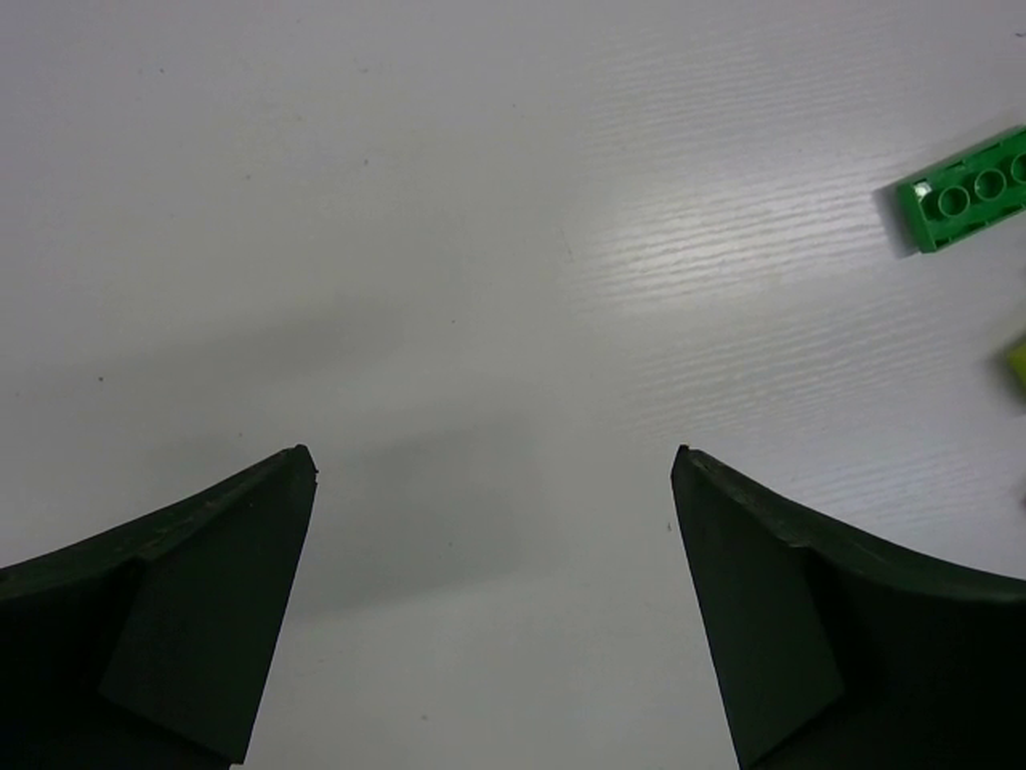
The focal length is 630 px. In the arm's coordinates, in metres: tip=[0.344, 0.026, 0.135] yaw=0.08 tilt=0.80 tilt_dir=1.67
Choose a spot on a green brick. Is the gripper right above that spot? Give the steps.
Green brick: at (970, 191)
Spot straight below the gripper: (507, 407)
Gap right in the image ≈ 0.194 m
Gap up in the image ≈ 0.090 m
Image right, in the arm's axes = (cos(yaw), sin(yaw)) = (cos(0.08), sin(0.08)) = (0.997, 0.080)
Image up, in the arm's axes = (-sin(yaw), cos(yaw)) = (-0.080, 0.997)
Move = gap right × image right + gap up × image up = 0.194 × (0.997, 0.080) + 0.090 × (-0.080, 0.997) = (0.186, 0.105) m
Goal = tip + move = (0.344, 0.026) + (0.186, 0.105) = (0.530, 0.131) m
Distance to move = √(0.186² + 0.105²) = 0.214 m
Lined up (within 0.02 m)? 0.214 ≥ 0.02, so no
